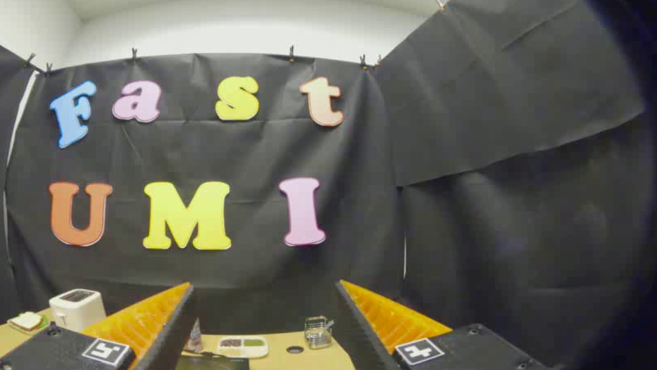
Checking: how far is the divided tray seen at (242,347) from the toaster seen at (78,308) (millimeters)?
562 mm.
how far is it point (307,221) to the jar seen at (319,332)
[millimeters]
495 mm.
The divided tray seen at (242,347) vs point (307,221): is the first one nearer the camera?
Yes.
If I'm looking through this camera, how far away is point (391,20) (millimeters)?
2430 mm.
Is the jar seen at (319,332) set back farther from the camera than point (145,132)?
No.
